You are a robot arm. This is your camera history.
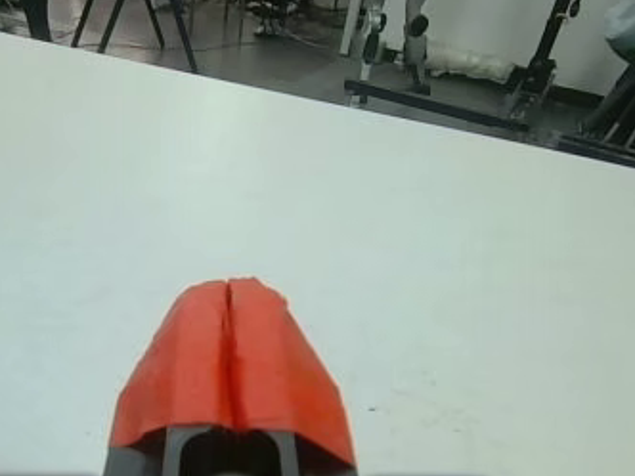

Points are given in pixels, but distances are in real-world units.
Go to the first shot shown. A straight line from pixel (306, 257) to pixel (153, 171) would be 14.9 cm long.
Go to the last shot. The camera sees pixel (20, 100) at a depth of 51.1 cm.
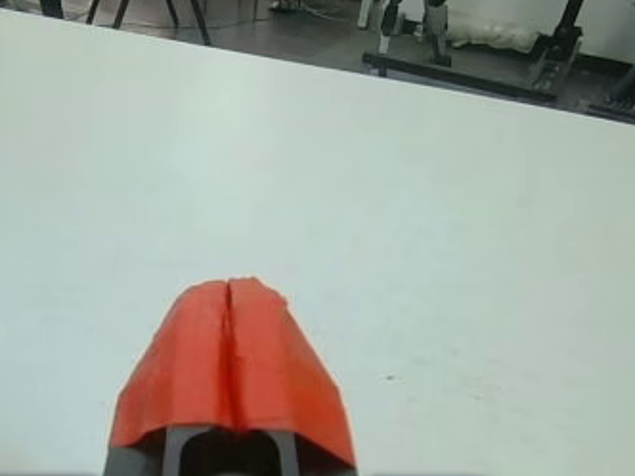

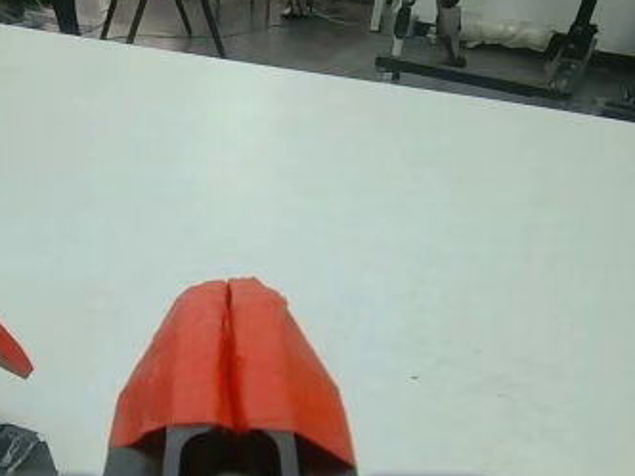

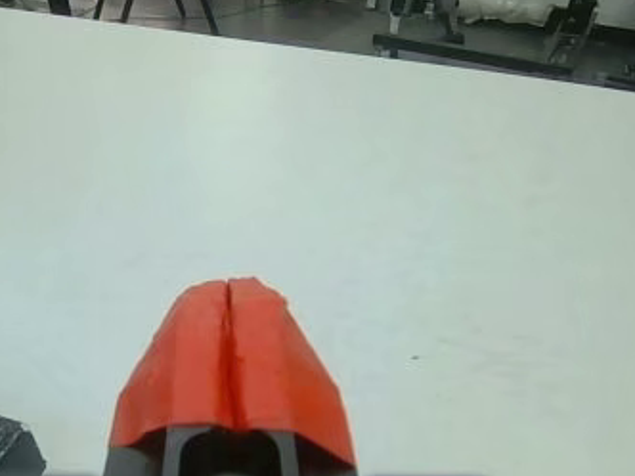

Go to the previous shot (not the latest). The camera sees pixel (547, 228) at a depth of 39.7 cm.
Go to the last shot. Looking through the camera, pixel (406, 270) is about 31.5 cm away.
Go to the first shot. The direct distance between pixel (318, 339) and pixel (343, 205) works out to 15.6 cm.
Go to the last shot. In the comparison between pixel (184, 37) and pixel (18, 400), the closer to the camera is pixel (18, 400).
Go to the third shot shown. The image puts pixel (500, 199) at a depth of 42.5 cm.
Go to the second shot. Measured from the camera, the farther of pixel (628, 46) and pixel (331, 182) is pixel (628, 46).
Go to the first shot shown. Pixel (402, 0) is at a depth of 298.7 cm.
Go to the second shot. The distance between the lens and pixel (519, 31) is 302.6 cm.
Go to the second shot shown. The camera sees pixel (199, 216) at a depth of 34.6 cm.
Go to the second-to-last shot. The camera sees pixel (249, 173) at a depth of 42.9 cm.
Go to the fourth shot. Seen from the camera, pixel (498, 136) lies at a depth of 47.2 cm.
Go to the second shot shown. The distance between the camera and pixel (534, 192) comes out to 43.1 cm.
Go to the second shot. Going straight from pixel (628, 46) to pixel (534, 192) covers 291.1 cm.
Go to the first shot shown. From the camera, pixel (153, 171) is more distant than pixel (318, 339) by 14.0 cm.
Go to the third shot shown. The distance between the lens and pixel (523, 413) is 25.3 cm.
